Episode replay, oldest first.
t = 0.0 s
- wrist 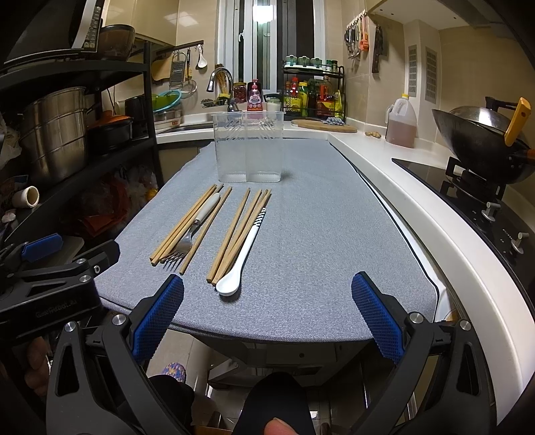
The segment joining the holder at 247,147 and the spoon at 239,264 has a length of 276 mm.
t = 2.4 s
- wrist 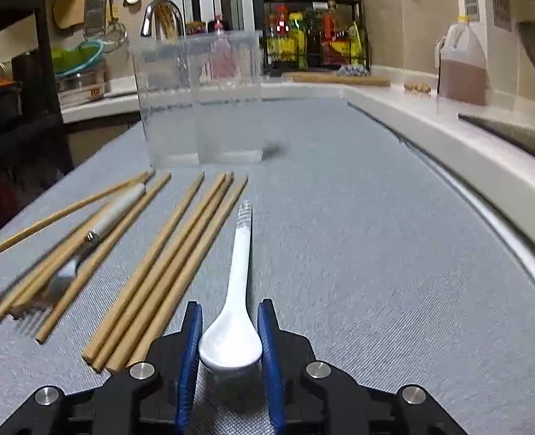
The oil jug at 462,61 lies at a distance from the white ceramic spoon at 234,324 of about 880 mm.
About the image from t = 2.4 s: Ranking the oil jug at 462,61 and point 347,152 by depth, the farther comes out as the oil jug at 462,61.
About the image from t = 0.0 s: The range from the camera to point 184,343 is 800 mm.
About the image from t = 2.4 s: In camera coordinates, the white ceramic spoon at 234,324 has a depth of 111 mm.
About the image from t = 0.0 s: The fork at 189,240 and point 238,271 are 97 mm apart.
